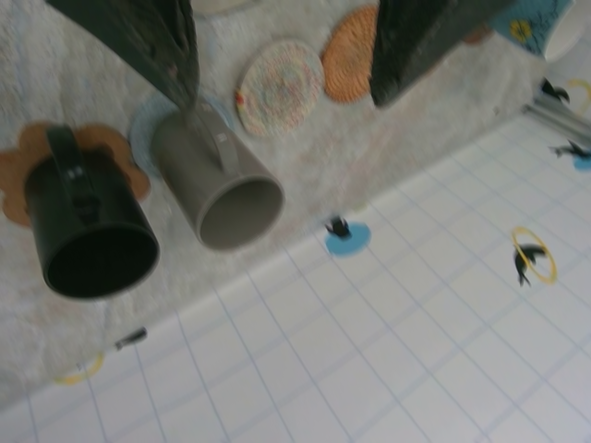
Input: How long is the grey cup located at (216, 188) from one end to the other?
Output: 0.132 m
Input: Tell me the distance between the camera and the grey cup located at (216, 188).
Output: 0.262 m
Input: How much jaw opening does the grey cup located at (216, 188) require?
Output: 0.073 m
